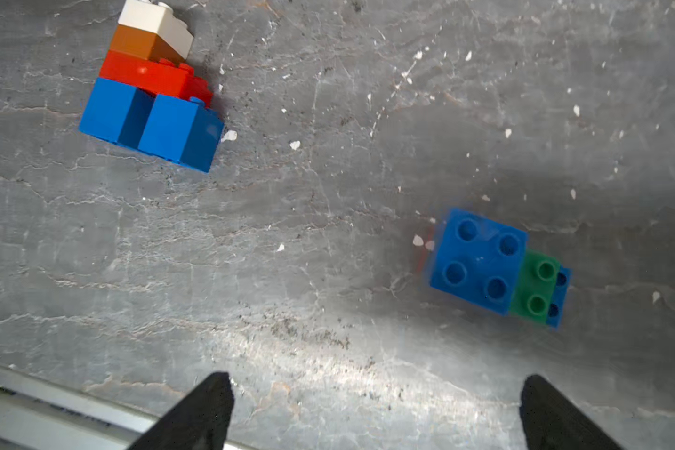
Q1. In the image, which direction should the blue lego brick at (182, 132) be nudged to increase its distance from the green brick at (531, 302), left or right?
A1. left

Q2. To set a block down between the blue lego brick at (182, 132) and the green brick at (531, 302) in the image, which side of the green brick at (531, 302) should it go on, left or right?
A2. left

